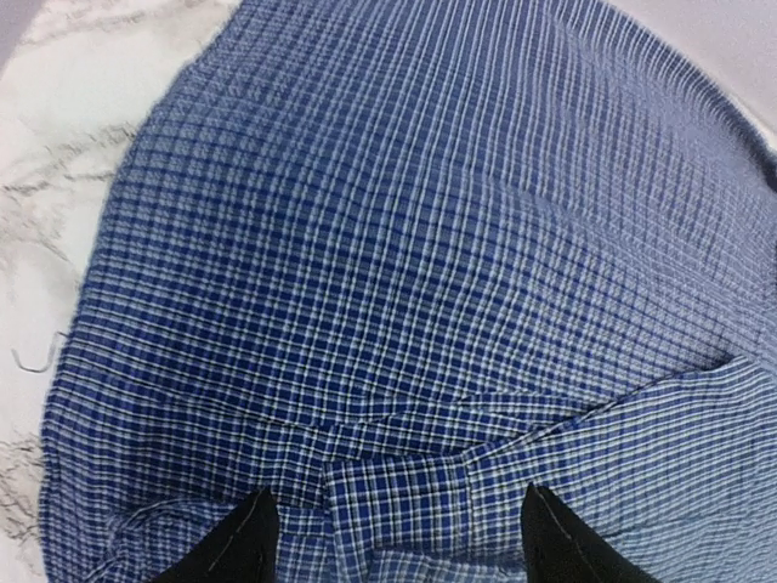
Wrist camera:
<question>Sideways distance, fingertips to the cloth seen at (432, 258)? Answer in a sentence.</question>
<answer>It comes to 1.3 centimetres to the right.</answer>
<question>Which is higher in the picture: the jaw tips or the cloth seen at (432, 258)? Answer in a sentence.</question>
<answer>The cloth seen at (432, 258) is higher in the picture.</answer>
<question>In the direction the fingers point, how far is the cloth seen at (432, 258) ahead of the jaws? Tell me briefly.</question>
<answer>Something like 9.3 centimetres.</answer>
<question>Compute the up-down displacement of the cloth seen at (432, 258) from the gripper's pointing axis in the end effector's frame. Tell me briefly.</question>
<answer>Roughly 3.4 centimetres up.</answer>
